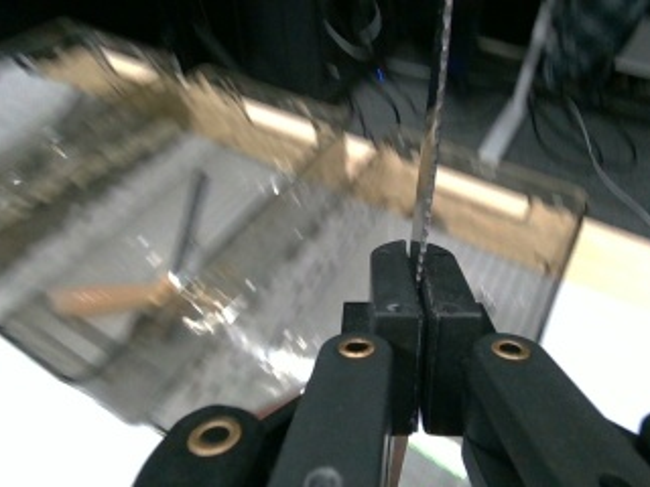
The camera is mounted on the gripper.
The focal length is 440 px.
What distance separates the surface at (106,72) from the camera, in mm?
515 mm
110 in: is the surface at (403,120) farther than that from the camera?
No
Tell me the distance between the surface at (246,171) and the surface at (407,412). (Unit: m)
0.383 m
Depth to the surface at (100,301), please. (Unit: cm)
34.5 cm
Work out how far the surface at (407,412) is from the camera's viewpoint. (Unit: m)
0.076 m
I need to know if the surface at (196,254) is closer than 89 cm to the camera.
Yes
